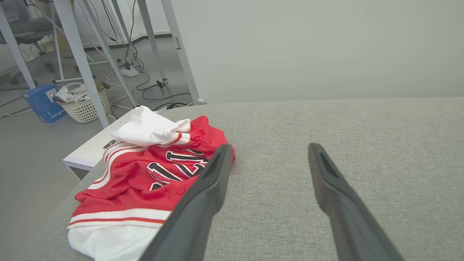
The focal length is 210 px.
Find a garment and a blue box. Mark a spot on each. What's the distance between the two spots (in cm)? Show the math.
Garment: pixel (130, 200), depth ≈ 25.0 cm
Blue box: pixel (46, 108), depth ≈ 121.8 cm
Gap across the image ≈ 118.3 cm
Depth gap = 121.8 - 25.0 = 96.8 cm
Straight-line distance = √(gap across the image² + depth gap²) = √(118.3² + 96.8²) = 152.9 cm
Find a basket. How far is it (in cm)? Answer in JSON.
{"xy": [81, 109], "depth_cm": 114.9}
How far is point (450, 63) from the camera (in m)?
0.566
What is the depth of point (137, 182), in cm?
26.0
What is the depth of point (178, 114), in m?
0.466
